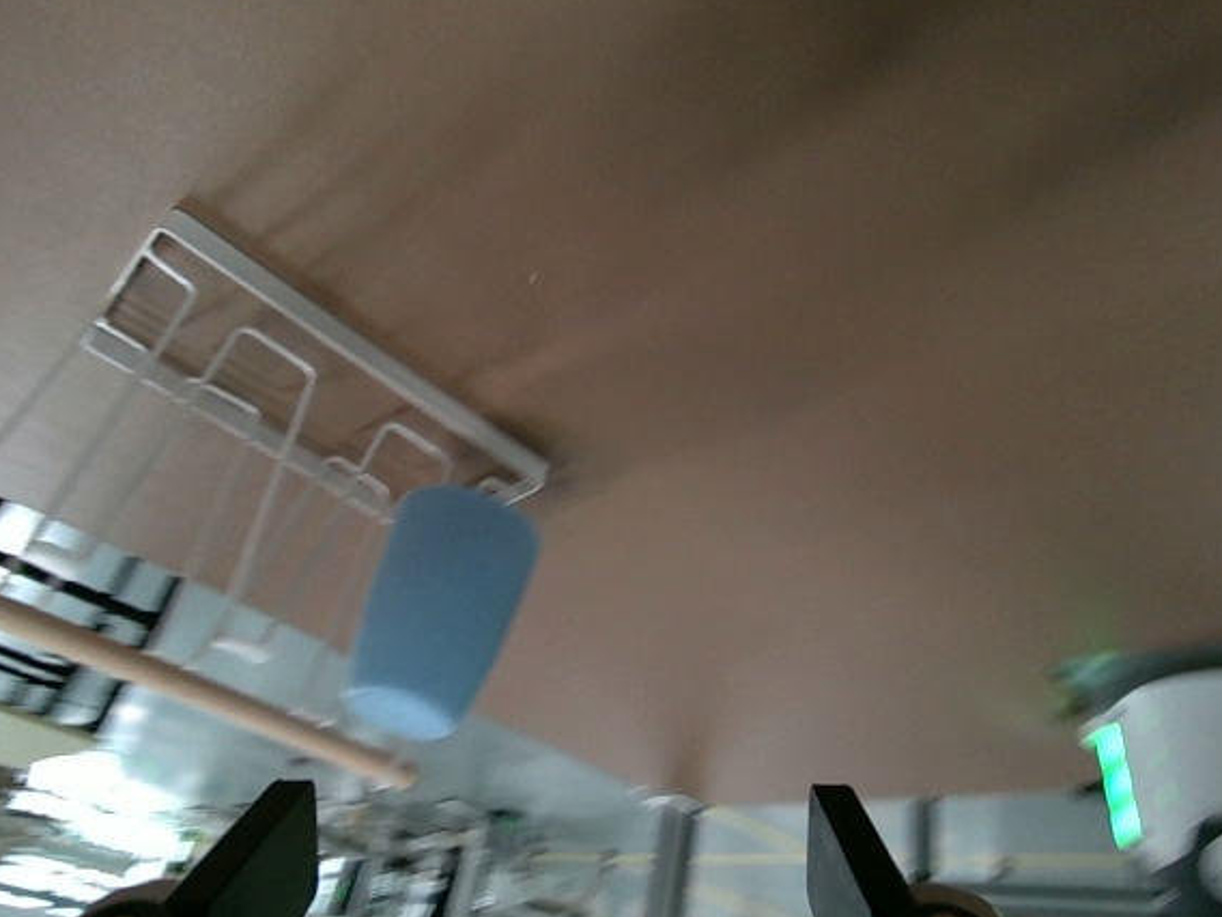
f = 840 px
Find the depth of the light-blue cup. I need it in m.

0.384 meters

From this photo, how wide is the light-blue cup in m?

0.067 meters

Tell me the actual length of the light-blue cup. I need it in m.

0.121 meters

